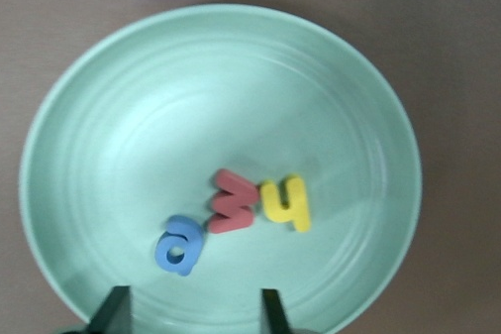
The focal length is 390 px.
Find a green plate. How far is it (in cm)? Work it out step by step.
Pixel: (195, 90)
Edge pixels: (33, 252), (405, 114)
Span in pixels = √((405 − 33)² + (252 − 114)²) = 397 px
Real span ≈ 19.5 cm
Depth = focal length × real span ÷ span in pixels = 390 × 19.5 ÷ 397 = 19.2 cm
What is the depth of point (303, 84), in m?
0.191
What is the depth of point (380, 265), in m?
0.211
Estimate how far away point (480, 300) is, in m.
0.251
